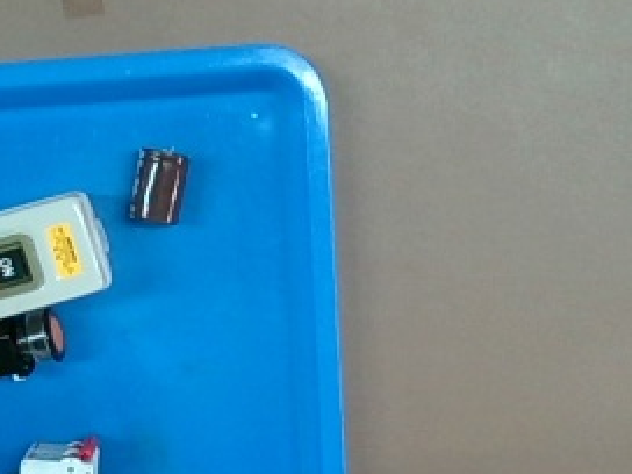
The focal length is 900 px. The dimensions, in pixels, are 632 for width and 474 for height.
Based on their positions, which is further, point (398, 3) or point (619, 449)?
point (619, 449)

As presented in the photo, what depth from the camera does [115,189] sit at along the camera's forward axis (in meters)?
0.56

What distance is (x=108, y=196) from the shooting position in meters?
0.56

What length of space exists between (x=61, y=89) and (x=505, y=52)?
0.27 metres

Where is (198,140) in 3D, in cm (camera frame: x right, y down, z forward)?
(-7.3, -5.8, 55.9)

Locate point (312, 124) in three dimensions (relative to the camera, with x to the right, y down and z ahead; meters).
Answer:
(-0.003, -0.064, 0.540)

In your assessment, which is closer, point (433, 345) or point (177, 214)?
point (177, 214)

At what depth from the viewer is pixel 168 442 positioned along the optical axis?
1.881 feet

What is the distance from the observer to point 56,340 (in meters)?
0.53

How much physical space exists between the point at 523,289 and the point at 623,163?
98 millimetres

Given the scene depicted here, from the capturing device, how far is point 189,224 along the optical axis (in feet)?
1.85

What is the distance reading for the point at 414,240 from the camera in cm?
58.4

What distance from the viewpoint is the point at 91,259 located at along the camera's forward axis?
506mm

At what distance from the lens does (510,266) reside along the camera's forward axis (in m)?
0.59

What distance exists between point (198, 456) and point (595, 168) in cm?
31.1

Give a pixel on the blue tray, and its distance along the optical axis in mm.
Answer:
(249, 370), 576 mm

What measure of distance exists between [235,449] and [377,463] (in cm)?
9.5
